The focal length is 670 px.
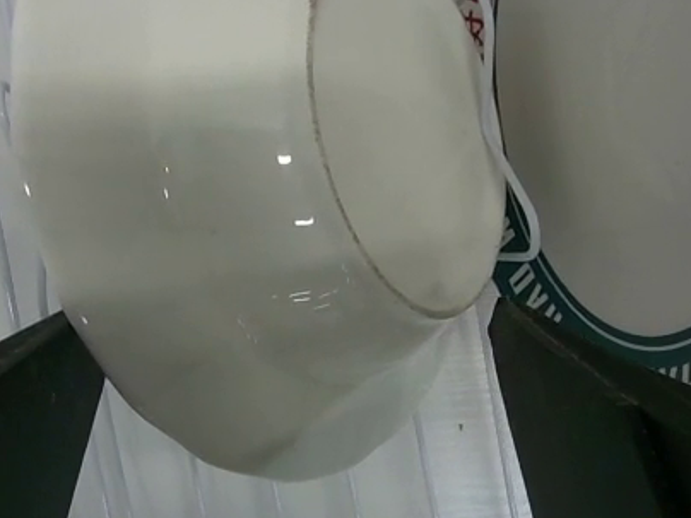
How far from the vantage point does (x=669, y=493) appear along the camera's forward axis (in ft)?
0.242

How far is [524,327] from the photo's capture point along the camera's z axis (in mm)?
123

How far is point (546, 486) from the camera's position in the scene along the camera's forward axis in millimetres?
114

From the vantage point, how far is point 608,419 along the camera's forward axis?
88mm

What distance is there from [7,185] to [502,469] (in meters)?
0.244

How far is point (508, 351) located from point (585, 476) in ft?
0.131

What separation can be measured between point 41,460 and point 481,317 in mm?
200

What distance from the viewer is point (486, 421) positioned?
28.4 cm

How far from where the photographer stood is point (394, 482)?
0.945 feet

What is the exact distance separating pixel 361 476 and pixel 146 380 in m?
0.191

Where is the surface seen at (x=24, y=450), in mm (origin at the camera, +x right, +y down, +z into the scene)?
(-51, 30, 105)

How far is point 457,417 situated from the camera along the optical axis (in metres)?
0.285

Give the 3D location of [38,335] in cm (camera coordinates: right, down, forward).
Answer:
(-5.4, 1.4, 11.7)

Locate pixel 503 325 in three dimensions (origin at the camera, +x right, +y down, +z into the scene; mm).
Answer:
(32, 13, 137)

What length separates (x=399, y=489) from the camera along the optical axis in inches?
11.34

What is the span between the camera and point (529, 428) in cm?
12.2
